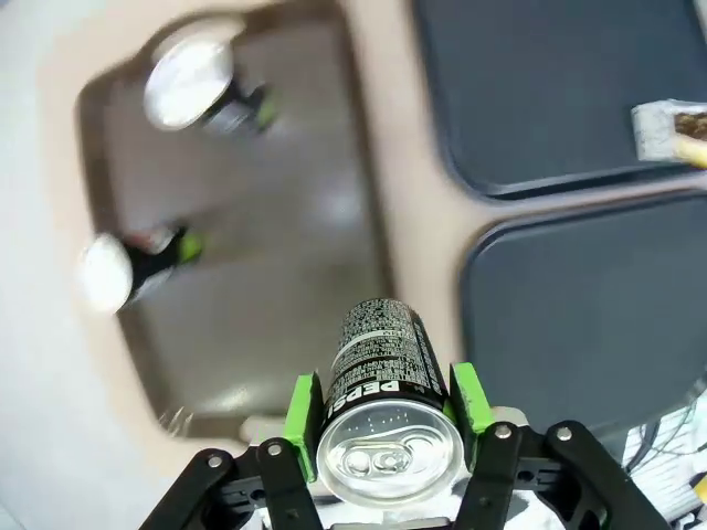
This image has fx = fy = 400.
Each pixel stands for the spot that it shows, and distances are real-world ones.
Distance between the spot at (239, 274) and the spot at (165, 41) please
A rough figure will do. Spell it out. Answer: twenty-four centimetres
Distance between the spot at (531, 146) and the spot at (162, 438) please
A rough figure will do. Spell it out. Answer: fifty-two centimetres
Distance between the spot at (684, 336) and the spot at (344, 225) please
A rough figure will do. Spell it out. Answer: forty centimetres
How much distance separates the camera from the spot at (239, 274)? A rough figure will do. Spell it out. Answer: thirty-six centimetres
Along the camera's depth axis, how much farther is the spot at (162, 438) than the spot at (344, 225)? A rough figure will do. Spell it out. Answer: nine centimetres
How far does the spot at (616, 130) lie from the point of view of this shot? A rough figure will do. Spell it out. Answer: thirty centimetres
Let me know the depth of the spot at (684, 336). A rough figure will do. Spell it out. Answer: thirty-five centimetres
What is the distance between the camera and the spot at (531, 146)? A rough figure will do. Spell it out. Answer: thirty-one centimetres
